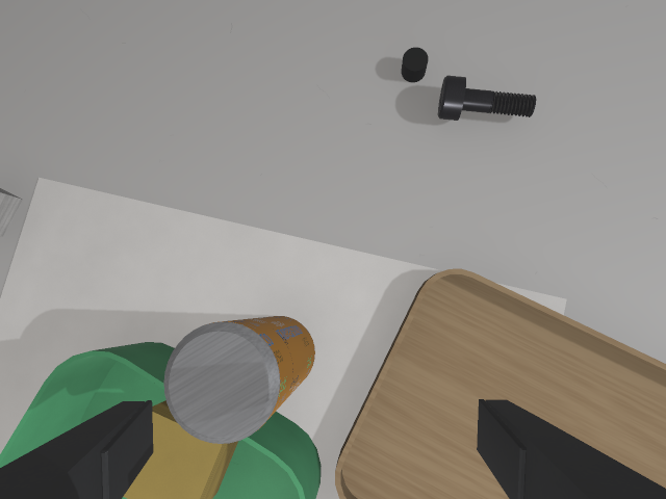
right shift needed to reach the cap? yes
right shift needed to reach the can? no
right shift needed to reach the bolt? yes
